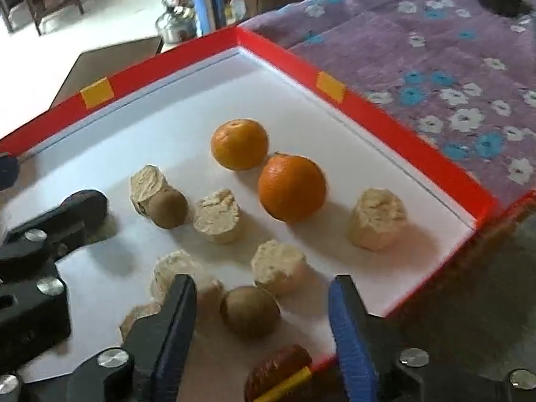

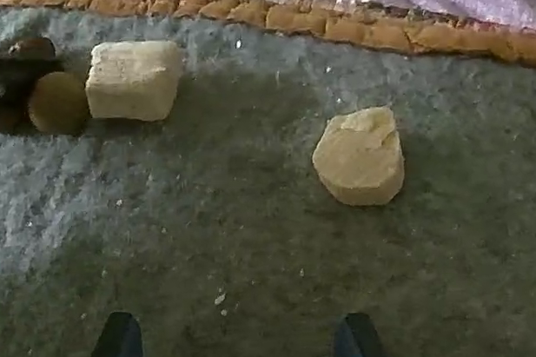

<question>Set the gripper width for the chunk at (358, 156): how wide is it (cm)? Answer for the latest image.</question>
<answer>2.5 centimetres or so.</answer>
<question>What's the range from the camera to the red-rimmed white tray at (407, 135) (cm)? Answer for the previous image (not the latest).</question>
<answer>About 20.4 centimetres from the camera.</answer>
